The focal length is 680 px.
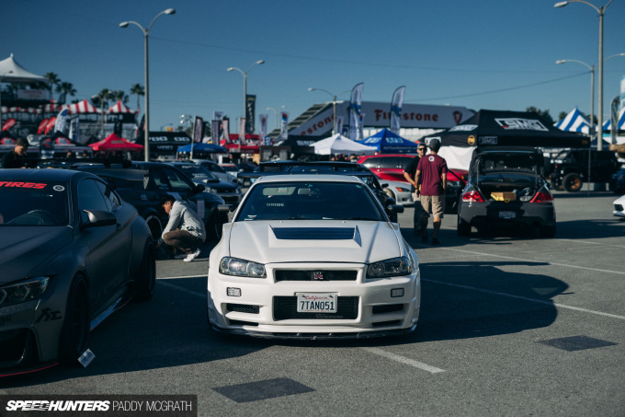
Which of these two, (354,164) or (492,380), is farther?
(354,164)

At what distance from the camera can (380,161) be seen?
2469cm

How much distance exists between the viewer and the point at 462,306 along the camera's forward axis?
7.40 meters

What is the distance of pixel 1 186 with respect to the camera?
5961mm

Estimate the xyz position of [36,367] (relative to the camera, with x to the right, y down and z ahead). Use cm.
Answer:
(-185, 106, 456)

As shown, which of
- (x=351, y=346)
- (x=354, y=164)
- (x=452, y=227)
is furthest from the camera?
(x=452, y=227)

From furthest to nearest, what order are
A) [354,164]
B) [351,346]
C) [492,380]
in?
1. [354,164]
2. [351,346]
3. [492,380]

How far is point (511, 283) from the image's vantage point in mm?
8945

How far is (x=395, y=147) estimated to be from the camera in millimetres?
33281

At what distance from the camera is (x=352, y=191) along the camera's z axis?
7.12 meters

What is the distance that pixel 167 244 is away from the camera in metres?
10.9

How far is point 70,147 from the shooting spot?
37719 mm

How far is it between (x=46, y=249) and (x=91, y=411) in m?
1.35

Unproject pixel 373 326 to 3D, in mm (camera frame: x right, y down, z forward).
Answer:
(490, 943, 5473)

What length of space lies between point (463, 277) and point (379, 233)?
3.66m

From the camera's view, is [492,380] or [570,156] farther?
[570,156]

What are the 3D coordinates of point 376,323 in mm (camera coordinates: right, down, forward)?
(513, 922, 5480)

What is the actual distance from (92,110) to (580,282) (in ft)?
229

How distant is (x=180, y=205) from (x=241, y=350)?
560 centimetres

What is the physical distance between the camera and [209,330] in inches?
246

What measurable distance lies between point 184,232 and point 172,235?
20cm

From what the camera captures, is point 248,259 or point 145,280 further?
point 145,280

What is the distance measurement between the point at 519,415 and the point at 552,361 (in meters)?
1.36
